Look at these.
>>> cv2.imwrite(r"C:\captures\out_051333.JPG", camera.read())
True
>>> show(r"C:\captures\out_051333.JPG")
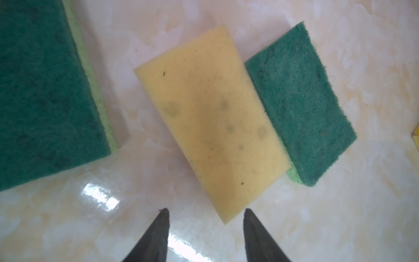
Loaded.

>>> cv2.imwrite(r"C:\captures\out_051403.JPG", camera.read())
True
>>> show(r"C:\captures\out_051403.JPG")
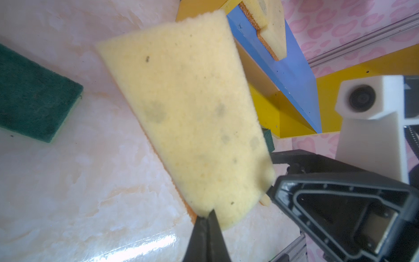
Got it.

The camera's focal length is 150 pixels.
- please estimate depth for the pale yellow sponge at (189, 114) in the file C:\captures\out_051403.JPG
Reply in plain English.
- Approximately 3.0 inches.
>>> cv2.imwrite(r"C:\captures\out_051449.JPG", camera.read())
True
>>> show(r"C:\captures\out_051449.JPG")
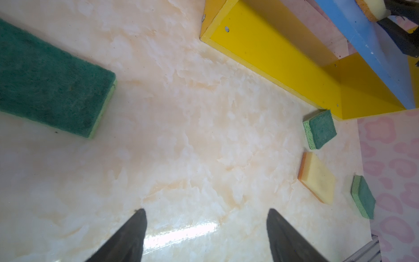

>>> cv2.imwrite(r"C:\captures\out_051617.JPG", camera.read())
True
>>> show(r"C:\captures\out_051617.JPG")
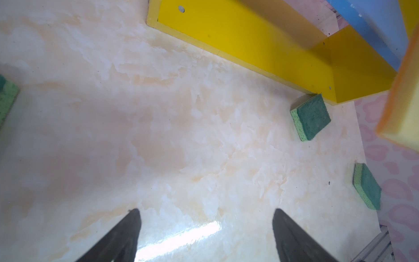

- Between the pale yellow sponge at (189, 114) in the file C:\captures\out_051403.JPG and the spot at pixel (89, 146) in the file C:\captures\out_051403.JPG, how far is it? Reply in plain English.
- My estimate is 7.3 inches.
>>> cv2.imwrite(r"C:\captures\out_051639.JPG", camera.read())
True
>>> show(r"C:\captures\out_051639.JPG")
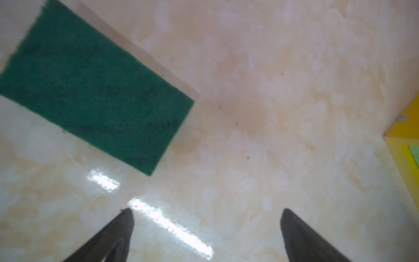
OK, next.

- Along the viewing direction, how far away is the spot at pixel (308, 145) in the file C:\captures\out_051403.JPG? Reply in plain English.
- 28.3 inches or so.
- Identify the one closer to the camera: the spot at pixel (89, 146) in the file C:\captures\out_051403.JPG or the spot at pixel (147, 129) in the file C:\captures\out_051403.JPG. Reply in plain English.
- The spot at pixel (147, 129) in the file C:\captures\out_051403.JPG sits closer.
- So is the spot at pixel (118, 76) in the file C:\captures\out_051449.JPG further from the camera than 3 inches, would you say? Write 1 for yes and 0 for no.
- 1
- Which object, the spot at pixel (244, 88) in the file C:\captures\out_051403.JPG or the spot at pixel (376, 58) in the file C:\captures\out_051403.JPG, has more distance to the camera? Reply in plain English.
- It would be the spot at pixel (376, 58) in the file C:\captures\out_051403.JPG.
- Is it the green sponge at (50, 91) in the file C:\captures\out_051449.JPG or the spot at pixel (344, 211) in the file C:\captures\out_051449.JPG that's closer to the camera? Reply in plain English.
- Going with the green sponge at (50, 91) in the file C:\captures\out_051449.JPG.
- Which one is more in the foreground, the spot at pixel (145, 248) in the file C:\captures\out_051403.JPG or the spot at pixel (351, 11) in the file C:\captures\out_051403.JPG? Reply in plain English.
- The spot at pixel (145, 248) in the file C:\captures\out_051403.JPG is nearer.
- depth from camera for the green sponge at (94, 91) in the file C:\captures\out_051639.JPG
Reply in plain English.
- The depth is 4.3 inches.
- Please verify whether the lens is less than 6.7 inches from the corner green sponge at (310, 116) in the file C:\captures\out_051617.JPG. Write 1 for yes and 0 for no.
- 0
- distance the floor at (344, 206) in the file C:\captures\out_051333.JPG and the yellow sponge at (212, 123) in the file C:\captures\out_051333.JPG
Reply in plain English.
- Estimated: 7.4 inches.
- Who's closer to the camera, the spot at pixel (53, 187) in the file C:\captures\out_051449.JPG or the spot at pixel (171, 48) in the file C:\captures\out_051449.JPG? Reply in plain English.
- The spot at pixel (53, 187) in the file C:\captures\out_051449.JPG is nearer the lens.
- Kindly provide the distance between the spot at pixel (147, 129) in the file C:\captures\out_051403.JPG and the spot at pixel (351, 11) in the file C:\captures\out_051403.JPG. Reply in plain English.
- Best guess: 30.7 inches.
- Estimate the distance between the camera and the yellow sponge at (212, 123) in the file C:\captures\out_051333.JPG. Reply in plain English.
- 4.1 inches or so.
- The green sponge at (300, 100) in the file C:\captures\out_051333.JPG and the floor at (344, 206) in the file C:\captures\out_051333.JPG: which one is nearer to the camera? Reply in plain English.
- The nearer one is the green sponge.
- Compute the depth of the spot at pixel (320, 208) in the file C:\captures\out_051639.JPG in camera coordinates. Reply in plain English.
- It's 7.8 inches away.
